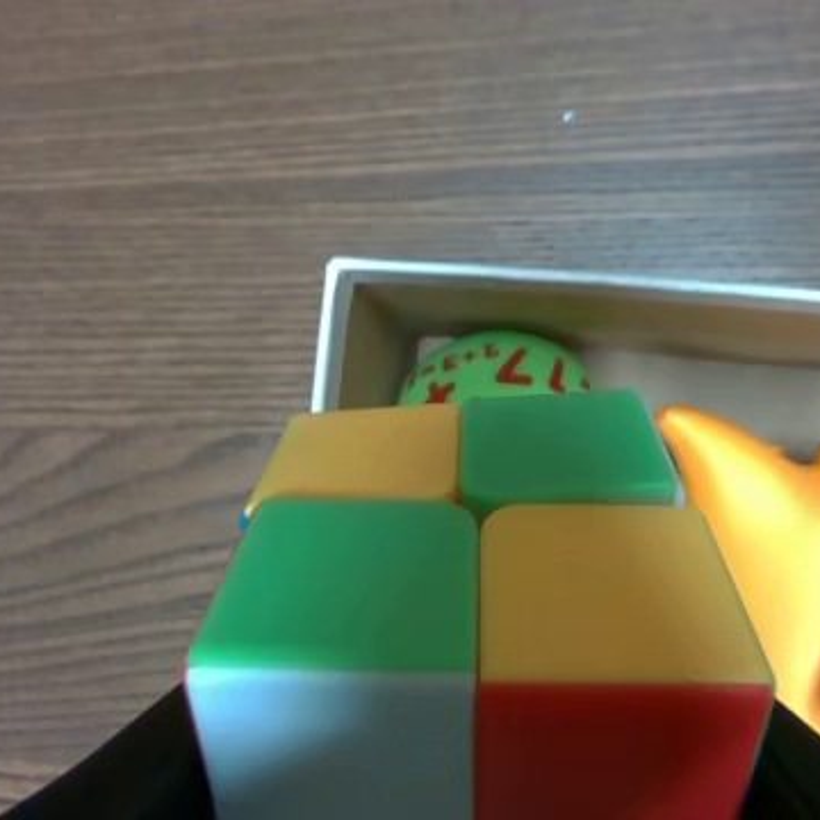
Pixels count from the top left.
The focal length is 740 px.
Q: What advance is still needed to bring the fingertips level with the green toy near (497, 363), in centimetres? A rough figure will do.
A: 11 cm more.
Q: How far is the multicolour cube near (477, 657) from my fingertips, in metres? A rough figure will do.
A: The gap is 0.03 m.
